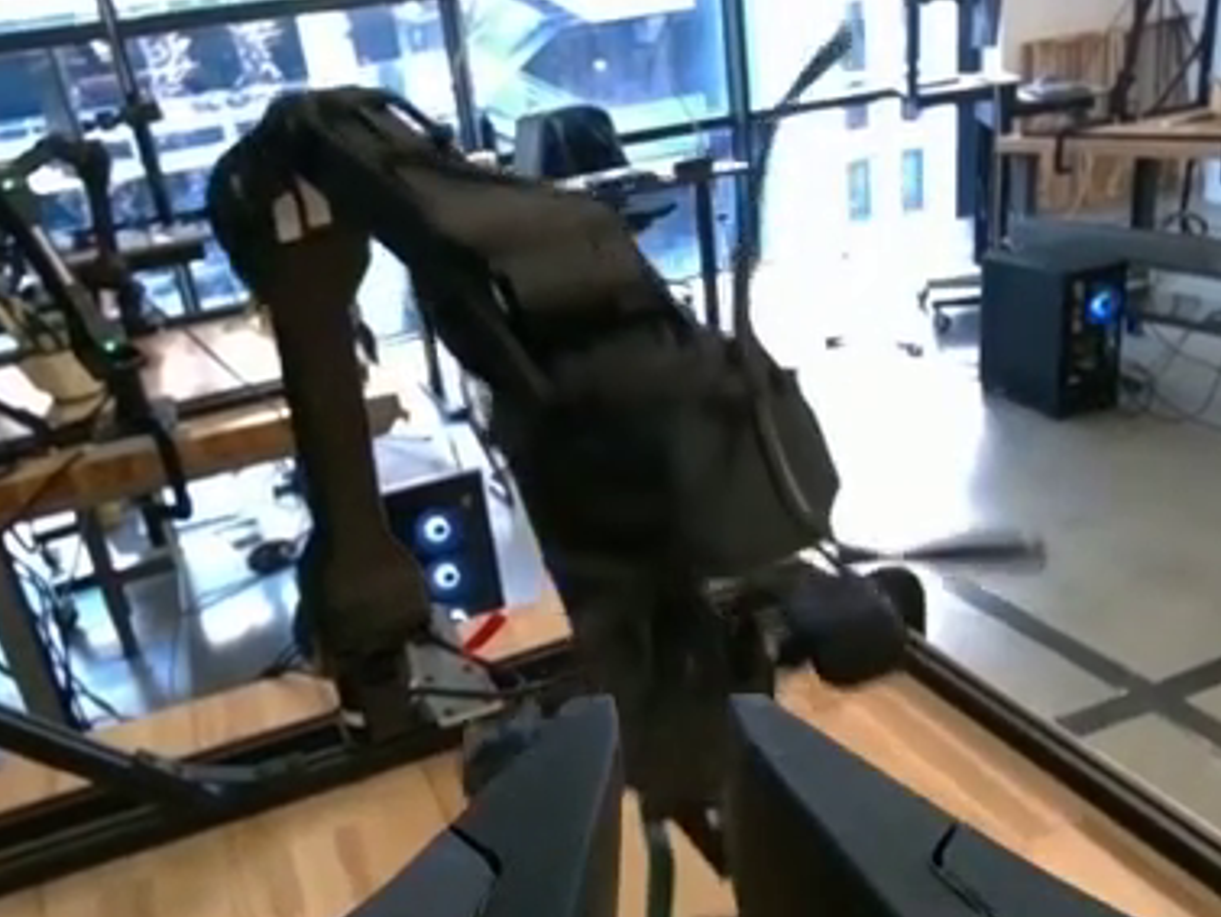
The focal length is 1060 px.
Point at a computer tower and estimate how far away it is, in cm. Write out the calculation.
Pixel: (1050, 286)
Edge pixels: (1054, 247), (1054, 416)
Span in pixels = 416 - 247 = 169 px
True span ≈ 53.4 cm
Depth = focal length * true span / span in pixels = 1060 * 53.4 / 169 = 334.9 cm
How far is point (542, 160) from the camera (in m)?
4.61
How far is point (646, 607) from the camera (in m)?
0.37
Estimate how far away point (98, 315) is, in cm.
157.0
